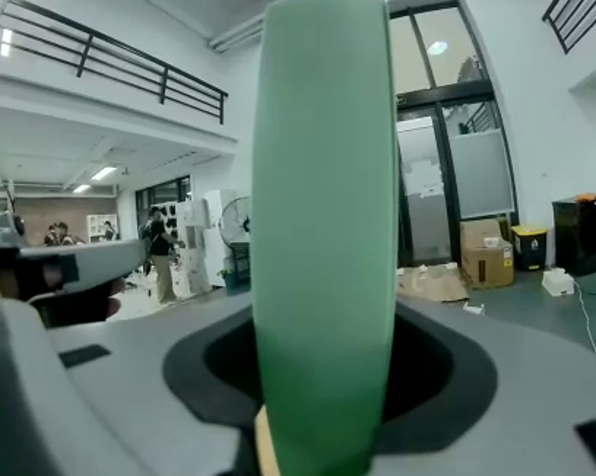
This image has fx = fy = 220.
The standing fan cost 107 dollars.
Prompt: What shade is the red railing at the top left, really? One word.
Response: Black

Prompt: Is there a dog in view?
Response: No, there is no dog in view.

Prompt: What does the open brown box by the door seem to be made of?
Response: Brown cardboard

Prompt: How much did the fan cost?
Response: The fan cost 107 dollars.

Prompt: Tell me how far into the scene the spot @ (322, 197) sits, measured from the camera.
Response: Close to 0.3 ft.

